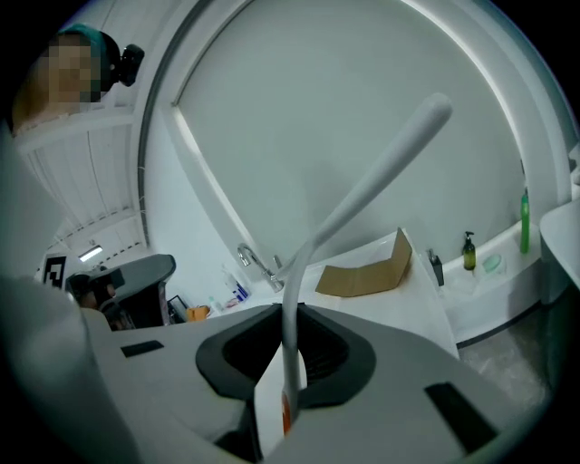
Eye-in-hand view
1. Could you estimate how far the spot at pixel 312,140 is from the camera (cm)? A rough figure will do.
50 cm
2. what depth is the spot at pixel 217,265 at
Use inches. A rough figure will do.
35 in
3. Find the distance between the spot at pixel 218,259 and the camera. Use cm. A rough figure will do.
85 cm
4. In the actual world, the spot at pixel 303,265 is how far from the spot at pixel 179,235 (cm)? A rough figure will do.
143 cm
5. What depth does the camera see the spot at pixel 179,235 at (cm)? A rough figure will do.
108 cm
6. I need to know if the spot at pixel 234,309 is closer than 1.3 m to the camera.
Yes
